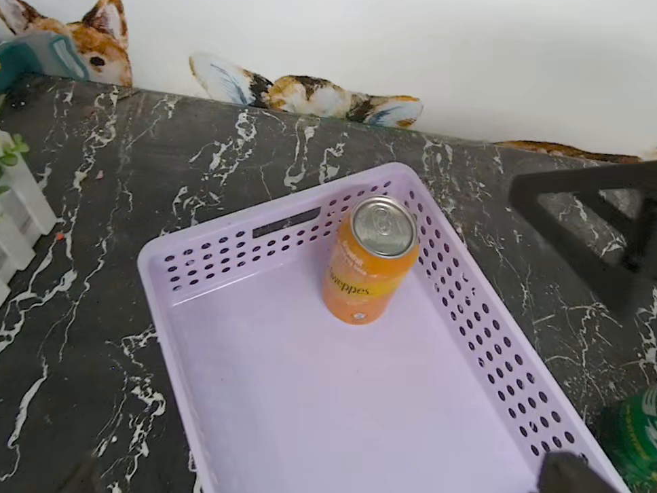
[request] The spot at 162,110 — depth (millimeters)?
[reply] 534 millimeters from the camera.
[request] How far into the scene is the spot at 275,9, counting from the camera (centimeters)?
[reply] Roughly 48.1 centimeters.
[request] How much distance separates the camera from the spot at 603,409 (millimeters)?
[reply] Depth: 433 millimeters.
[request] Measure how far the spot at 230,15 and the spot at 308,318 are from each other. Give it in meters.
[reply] My estimate is 0.320 meters.
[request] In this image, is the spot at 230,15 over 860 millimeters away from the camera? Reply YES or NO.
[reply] NO.
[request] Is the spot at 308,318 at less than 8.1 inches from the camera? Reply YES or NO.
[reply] NO.
